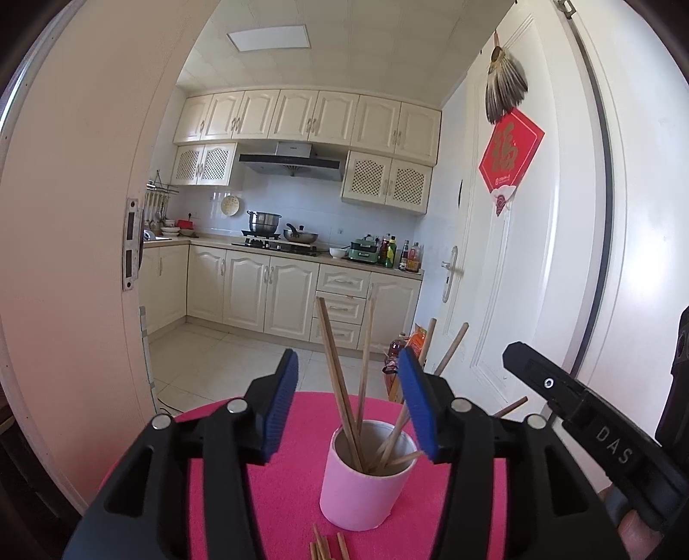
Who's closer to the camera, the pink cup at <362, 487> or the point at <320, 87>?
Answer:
The pink cup at <362, 487>.
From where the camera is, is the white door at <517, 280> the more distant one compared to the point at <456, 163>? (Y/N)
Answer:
N.
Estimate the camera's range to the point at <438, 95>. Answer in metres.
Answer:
Approximately 1.56m.
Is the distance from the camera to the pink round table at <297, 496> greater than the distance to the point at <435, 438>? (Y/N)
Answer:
Y.
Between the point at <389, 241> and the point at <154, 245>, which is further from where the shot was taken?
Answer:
The point at <389, 241>.
